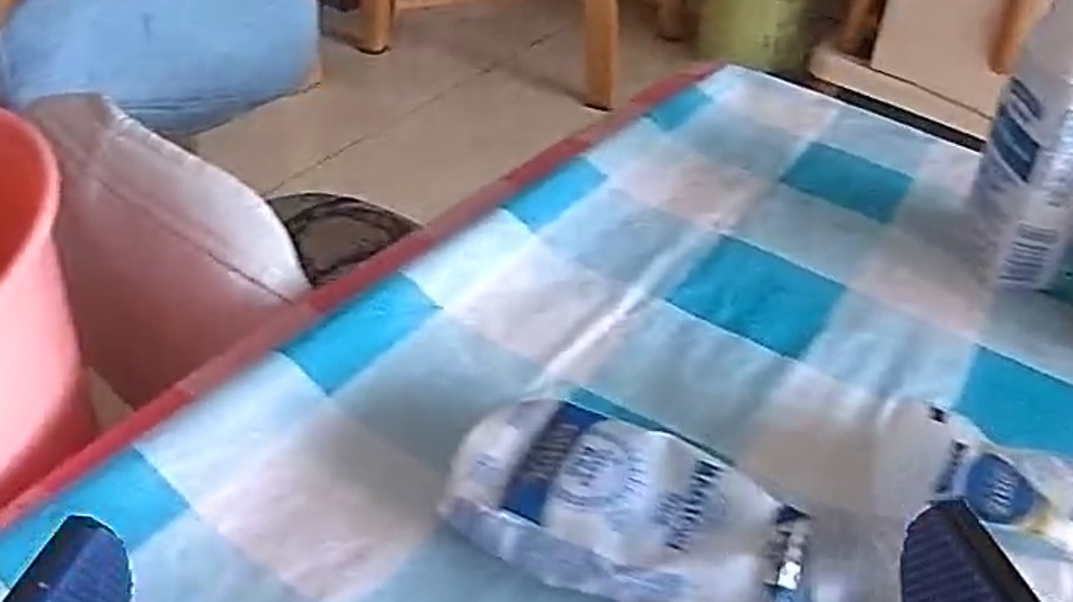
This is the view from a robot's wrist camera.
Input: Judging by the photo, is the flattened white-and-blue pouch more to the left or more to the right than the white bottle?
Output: left
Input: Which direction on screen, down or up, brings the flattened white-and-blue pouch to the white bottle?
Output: up
